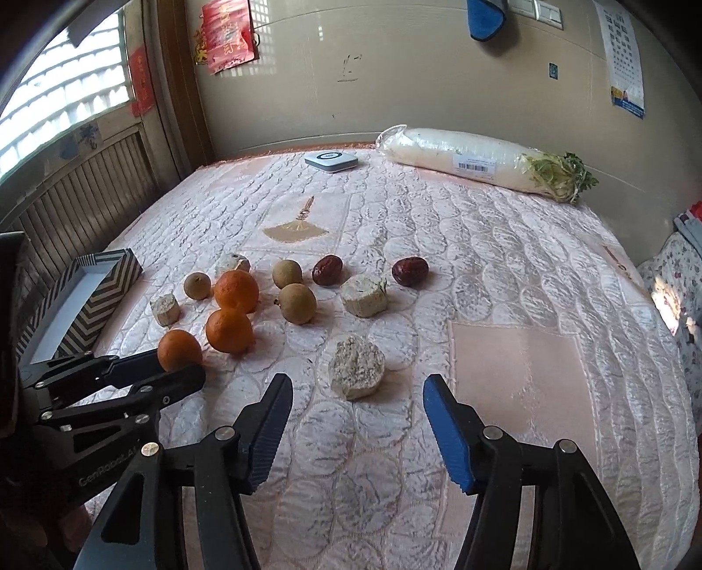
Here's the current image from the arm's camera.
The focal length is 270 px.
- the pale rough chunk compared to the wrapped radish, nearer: the pale rough chunk
